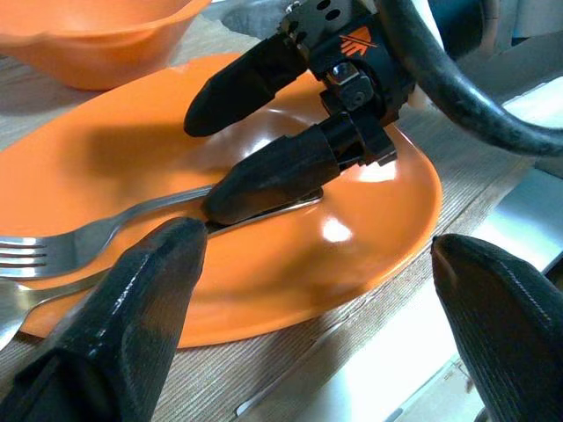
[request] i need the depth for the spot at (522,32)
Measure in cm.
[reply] Estimated at 13.8 cm.
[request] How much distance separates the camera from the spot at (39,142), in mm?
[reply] It's about 196 mm away.
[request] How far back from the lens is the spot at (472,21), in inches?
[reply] The depth is 5.0 in.
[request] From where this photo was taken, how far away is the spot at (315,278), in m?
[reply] Approximately 0.139 m.
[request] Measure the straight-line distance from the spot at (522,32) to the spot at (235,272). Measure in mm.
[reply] About 148 mm, straight-line.
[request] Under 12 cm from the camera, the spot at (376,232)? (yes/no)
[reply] no
